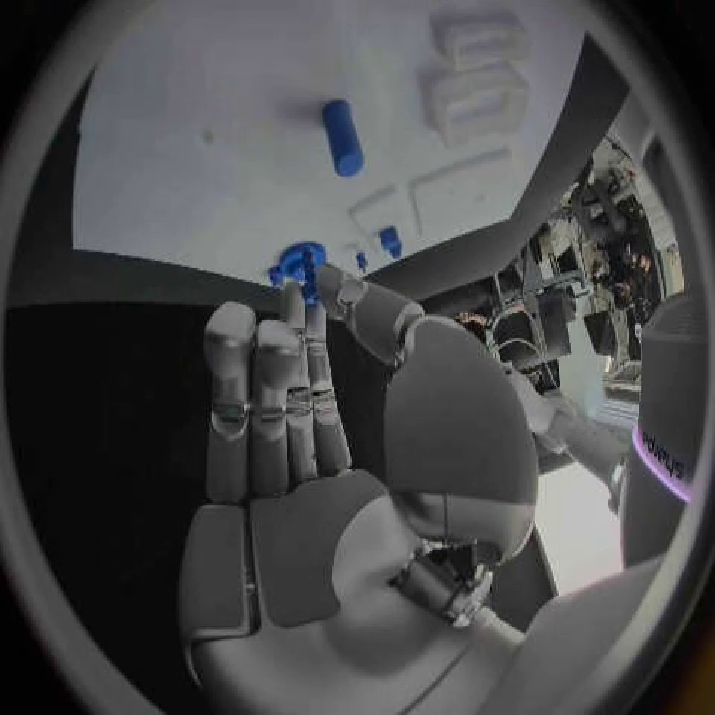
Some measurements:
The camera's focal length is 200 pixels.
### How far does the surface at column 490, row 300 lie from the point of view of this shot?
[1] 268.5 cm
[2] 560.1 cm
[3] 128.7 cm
3

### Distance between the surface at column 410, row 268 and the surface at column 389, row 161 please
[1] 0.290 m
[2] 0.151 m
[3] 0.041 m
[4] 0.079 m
1

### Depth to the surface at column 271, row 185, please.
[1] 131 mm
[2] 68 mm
1

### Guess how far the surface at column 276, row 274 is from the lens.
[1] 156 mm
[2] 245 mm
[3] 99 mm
2

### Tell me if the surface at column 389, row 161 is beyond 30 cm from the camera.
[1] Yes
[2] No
2

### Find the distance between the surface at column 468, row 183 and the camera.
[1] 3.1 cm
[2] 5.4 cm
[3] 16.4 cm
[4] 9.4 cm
3

